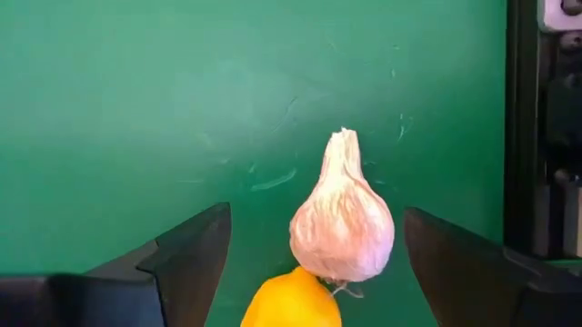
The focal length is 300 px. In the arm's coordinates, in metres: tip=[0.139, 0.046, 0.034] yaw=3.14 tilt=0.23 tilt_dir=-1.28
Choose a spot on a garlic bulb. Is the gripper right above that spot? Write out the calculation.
Garlic bulb: at (343, 222)
Going straight down, the gripper lands at: (320, 201)
Error right in the image ≈ 0.010 m
Error up in the image ≈ -0.007 m
Image right, in the arm's axes = (cos(yaw), sin(yaw)) = (cos(3.14), sin(3.14)) = (-1.000, 0.002)
Image up, in the arm's axes = (-sin(yaw), cos(yaw)) = (-0.002, -1.000)
Move = error right * image right + error up * image up = 0.010 * (-1.000, 0.002) + (-0.007) * (-0.002, -1.000) = (-0.010, 0.007) m
Target = tip + move = (0.139, 0.046) + (-0.010, 0.007) = (0.129, 0.053) m
Distance to move = sqrt((-0.010)^2 + 0.007^2) = 0.012 m
Lined up (within 0.02 m)? 0.012 < 0.02, so yes
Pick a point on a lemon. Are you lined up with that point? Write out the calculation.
Lemon: at (291, 300)
Going straight down, the gripper lands at: (320, 201)
Error right in the image ≈ -0.012 m
Error up in the image ≈ -0.045 m
Image right, in the arm's axes = (cos(yaw), sin(yaw)) = (cos(3.14), sin(3.14)) = (-1.000, 0.002)
Image up, in the arm's axes = (-sin(yaw), cos(yaw)) = (-0.002, -1.000)
Move = error right * image right + error up * image up = -0.012 * (-1.000, 0.002) + (-0.045) * (-0.002, -1.000) = (0.012, 0.045) m
Target = tip + move = (0.139, 0.046) + (0.012, 0.045) = (0.151, 0.091) m
Distance to move = sqrt(0.012^2 + 0.045^2) = 0.047 m
Lined up (within 0.02 m)? 0.047 >= 0.02, so no
